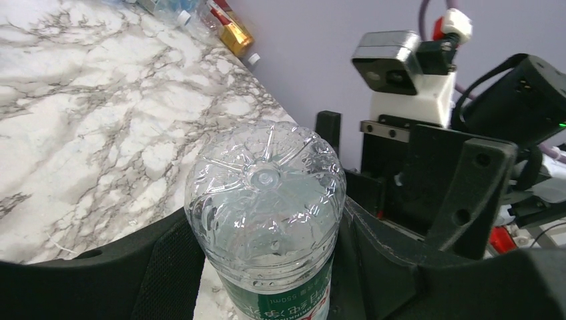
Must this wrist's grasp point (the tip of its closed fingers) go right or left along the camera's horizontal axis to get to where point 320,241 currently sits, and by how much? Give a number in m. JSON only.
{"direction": "right", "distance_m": 0.019}

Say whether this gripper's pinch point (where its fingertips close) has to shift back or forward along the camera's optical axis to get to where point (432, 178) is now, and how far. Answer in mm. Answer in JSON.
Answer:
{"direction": "forward", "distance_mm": 44}

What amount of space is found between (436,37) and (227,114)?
500 mm

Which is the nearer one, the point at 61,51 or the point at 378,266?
the point at 378,266

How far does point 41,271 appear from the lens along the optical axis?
4.3 centimetres

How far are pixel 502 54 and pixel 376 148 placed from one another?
20.80 inches

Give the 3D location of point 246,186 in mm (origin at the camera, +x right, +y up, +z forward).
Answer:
(-14, -8, 101)

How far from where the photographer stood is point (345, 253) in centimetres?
11.7

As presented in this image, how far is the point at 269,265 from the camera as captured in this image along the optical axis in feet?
0.316

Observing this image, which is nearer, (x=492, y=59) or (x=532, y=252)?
(x=532, y=252)

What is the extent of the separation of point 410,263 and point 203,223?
0.065m

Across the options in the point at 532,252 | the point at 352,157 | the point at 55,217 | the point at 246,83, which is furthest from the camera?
the point at 352,157

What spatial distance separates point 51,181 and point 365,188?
1.247 ft

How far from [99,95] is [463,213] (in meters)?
0.515

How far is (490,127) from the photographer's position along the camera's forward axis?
0.723 feet

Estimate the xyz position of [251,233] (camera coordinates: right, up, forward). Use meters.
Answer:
(-0.011, -0.022, 0.092)

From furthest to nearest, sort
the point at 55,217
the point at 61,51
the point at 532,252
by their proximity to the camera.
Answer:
the point at 61,51 → the point at 55,217 → the point at 532,252

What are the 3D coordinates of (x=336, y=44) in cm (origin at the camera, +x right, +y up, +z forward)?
(12.2, 28.5, 68.7)

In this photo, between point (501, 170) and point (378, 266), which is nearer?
point (378, 266)

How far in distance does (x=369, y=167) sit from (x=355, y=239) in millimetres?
148

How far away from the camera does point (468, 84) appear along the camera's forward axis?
61.3 centimetres

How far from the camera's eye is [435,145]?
186 millimetres

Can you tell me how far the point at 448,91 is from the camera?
0.630ft

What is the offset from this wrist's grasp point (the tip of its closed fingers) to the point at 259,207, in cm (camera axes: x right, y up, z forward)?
(-0.1, 0.4, -5.4)

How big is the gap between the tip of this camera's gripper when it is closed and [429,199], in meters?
0.118

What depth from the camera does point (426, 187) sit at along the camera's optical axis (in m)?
0.197

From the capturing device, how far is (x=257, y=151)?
0.111 metres
